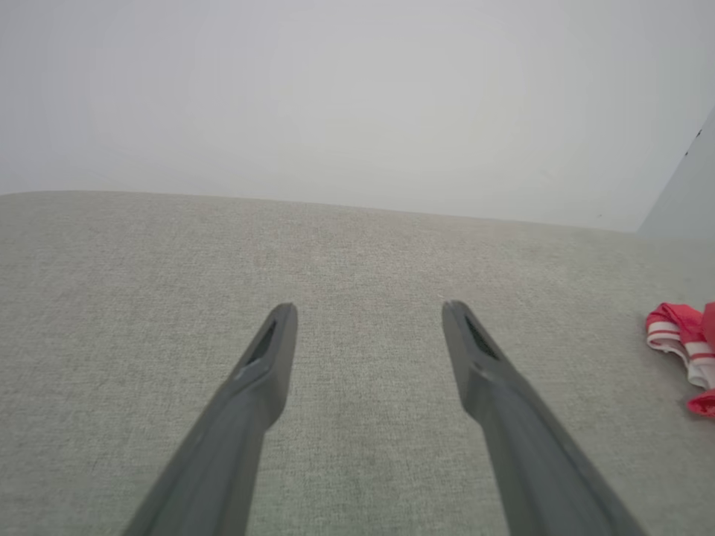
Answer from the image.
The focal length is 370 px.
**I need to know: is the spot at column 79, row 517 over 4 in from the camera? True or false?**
True

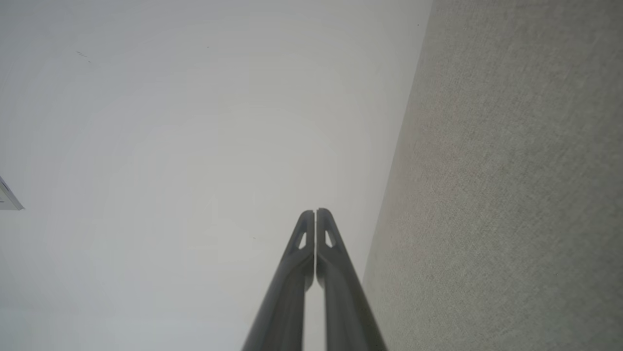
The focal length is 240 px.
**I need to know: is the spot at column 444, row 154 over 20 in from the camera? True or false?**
False

